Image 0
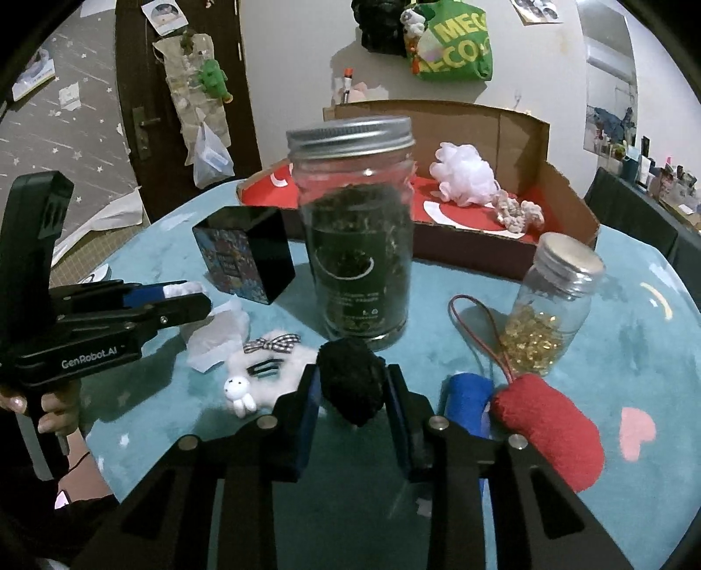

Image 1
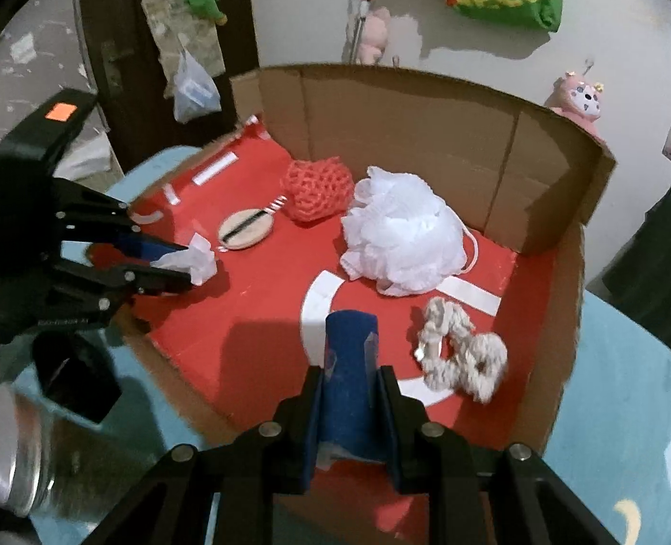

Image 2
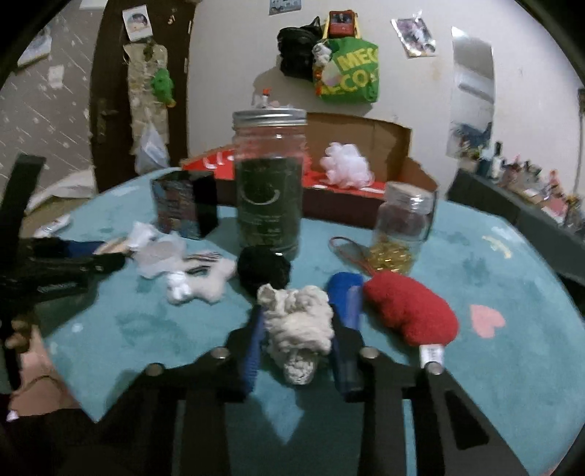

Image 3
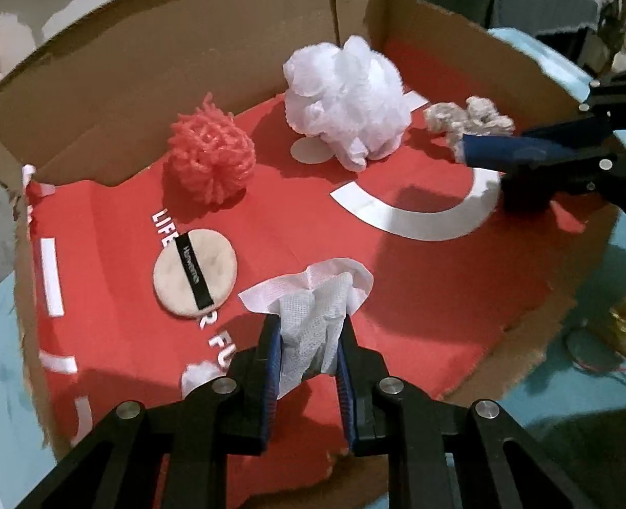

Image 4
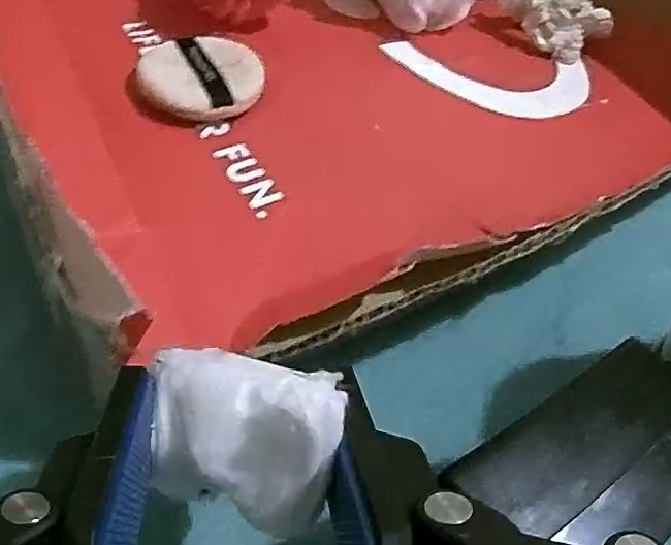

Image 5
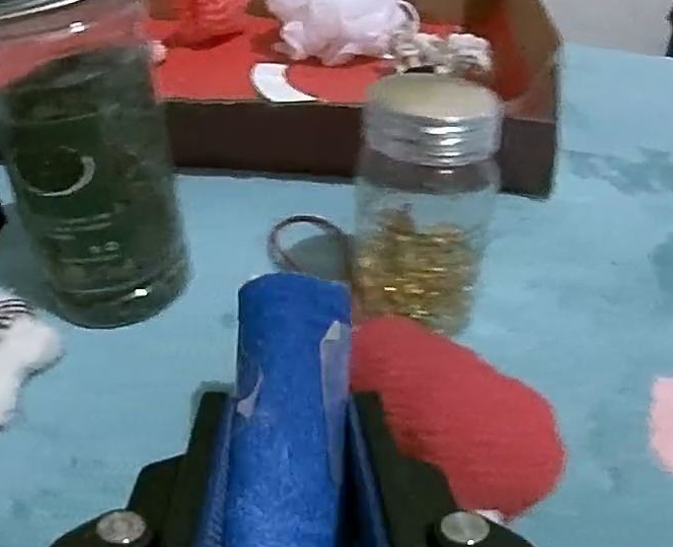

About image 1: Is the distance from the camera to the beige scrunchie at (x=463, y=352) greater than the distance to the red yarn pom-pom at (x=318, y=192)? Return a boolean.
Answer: false
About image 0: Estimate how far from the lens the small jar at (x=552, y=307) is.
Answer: about 10.2 cm
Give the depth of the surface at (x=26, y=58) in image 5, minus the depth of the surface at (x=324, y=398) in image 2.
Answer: 5.1 cm
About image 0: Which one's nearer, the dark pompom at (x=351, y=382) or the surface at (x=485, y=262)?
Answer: the dark pompom at (x=351, y=382)
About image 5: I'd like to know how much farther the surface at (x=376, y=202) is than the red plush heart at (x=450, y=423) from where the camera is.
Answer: about 3.8 cm
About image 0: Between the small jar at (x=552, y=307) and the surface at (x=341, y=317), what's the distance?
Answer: about 11.0 cm
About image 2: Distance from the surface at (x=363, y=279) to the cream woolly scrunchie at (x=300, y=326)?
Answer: about 10.3 cm
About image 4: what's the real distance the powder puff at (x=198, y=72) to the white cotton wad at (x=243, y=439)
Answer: about 18.2 cm
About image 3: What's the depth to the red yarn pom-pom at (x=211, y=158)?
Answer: about 15.5 cm
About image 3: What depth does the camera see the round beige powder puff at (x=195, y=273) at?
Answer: about 16.6 cm
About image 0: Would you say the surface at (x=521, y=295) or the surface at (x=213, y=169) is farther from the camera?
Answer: the surface at (x=213, y=169)
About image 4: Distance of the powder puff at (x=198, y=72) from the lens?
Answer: about 24.3 cm
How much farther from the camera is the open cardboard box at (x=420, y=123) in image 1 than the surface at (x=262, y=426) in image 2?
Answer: 13.5 cm
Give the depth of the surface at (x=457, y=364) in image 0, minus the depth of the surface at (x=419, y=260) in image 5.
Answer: -3.9 cm
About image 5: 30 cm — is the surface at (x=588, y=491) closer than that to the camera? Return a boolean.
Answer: true
